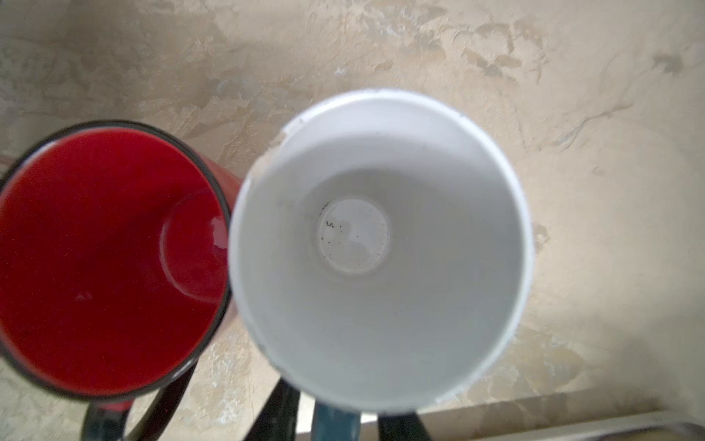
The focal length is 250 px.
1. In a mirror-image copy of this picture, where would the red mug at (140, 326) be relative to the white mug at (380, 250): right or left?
right
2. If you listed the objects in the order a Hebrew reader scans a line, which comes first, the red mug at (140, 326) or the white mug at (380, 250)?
the white mug
